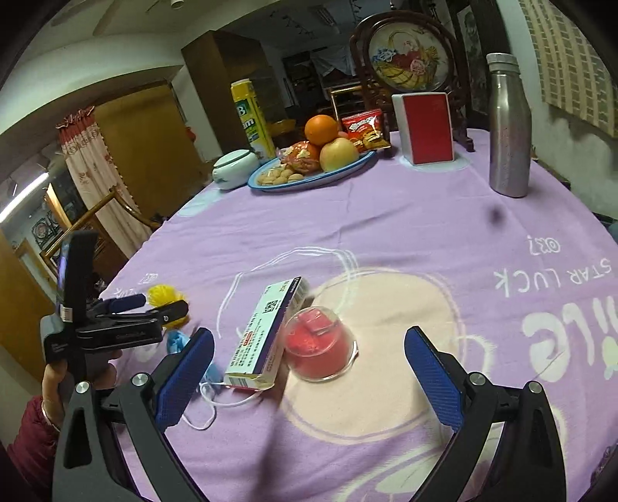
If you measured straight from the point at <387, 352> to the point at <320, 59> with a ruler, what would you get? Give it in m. 5.408 m
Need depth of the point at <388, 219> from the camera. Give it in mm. 282 mm
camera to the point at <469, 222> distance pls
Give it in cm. 23.3 cm
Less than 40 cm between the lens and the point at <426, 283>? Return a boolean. true
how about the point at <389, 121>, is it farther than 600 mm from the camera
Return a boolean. false
